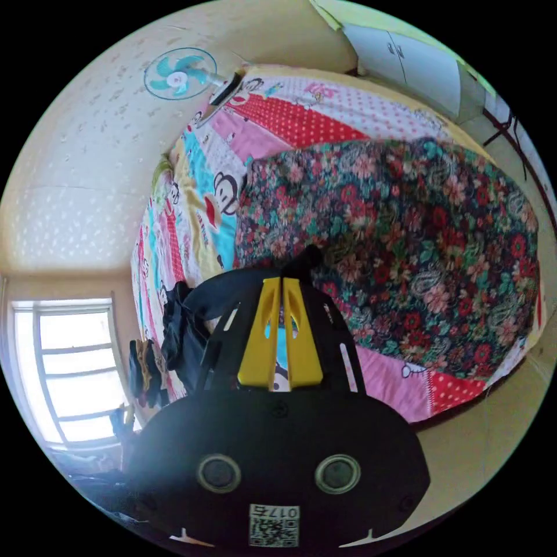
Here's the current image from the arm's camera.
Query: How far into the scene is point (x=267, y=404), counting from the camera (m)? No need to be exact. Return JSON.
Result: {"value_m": 0.05}
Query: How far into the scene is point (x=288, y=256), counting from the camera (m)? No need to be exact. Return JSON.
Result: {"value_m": 0.27}
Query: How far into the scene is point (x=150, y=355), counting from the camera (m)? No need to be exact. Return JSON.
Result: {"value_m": 0.88}
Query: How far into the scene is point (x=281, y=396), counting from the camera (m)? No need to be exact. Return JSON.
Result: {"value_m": 0.05}
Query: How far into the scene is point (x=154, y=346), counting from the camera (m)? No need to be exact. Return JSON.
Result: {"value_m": 0.92}
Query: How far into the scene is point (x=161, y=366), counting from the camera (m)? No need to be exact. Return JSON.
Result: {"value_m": 0.89}
